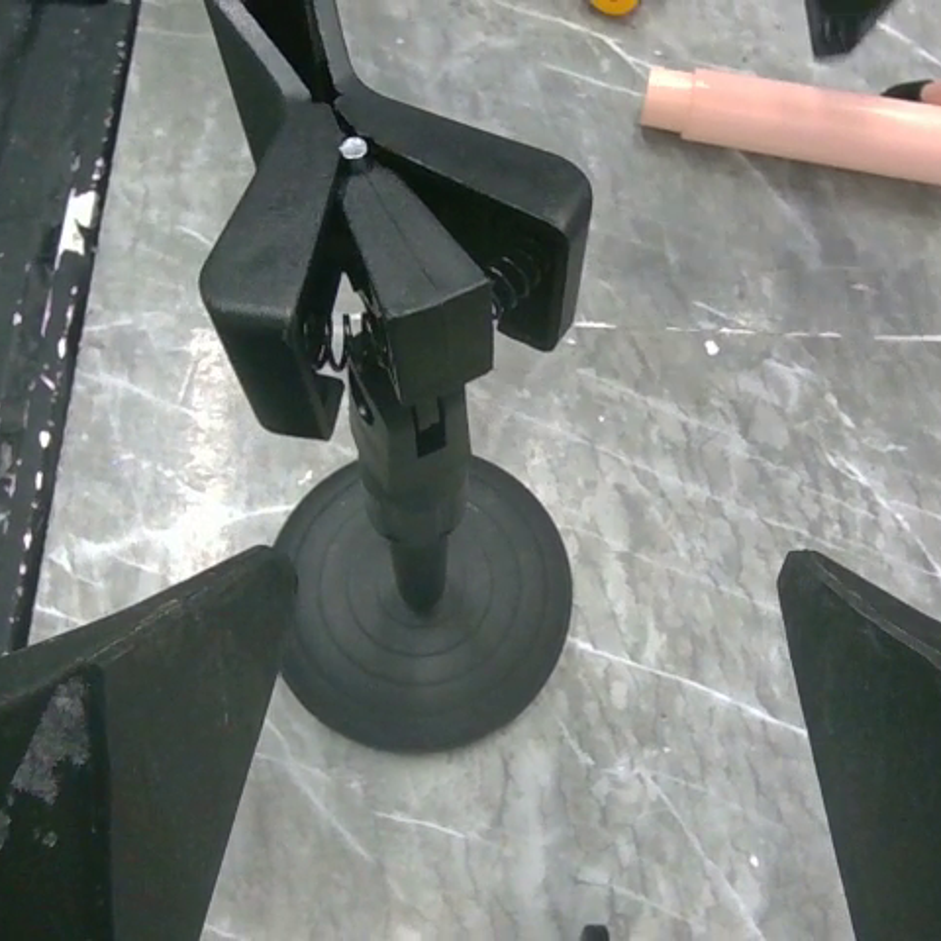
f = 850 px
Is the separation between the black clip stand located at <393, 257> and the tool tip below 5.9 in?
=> Yes
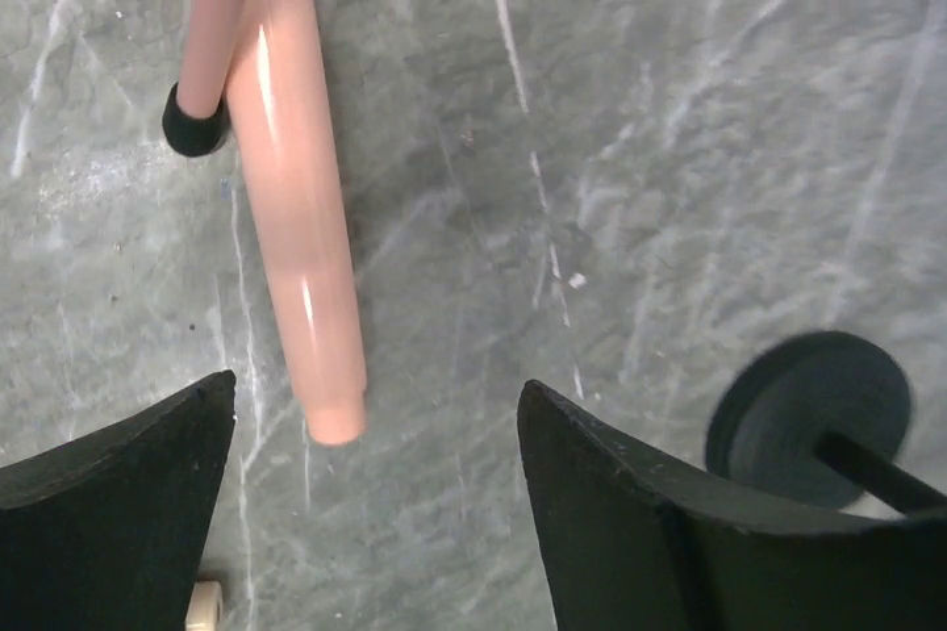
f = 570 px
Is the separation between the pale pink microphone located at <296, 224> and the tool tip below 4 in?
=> Yes
